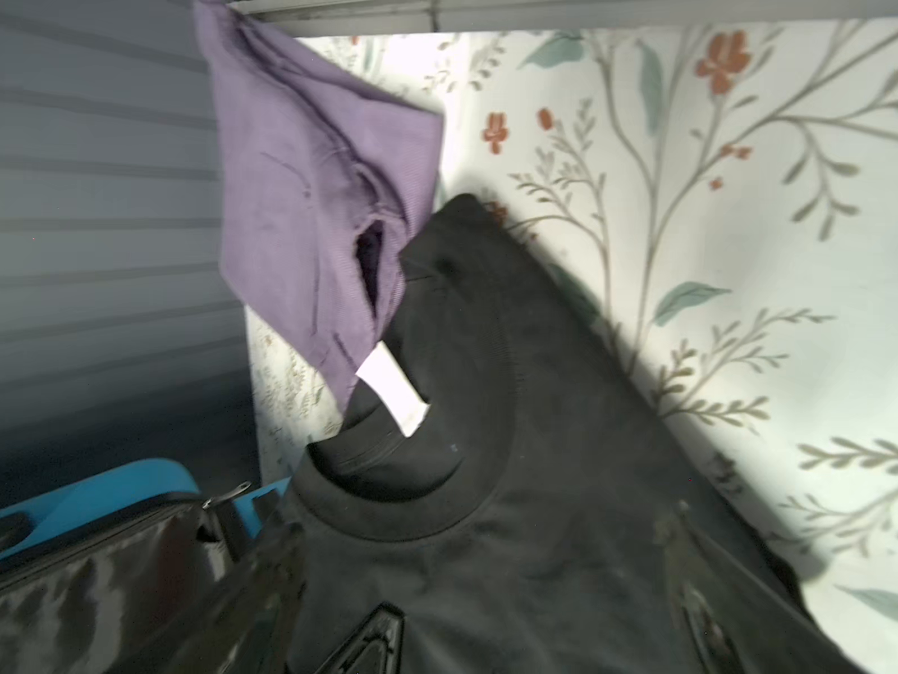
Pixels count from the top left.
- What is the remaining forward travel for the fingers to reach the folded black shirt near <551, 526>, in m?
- Roughly 0.058 m.
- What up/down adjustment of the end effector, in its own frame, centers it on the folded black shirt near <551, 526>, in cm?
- Down: 7.0 cm.
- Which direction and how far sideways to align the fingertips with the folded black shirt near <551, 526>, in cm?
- Right: 3.1 cm.
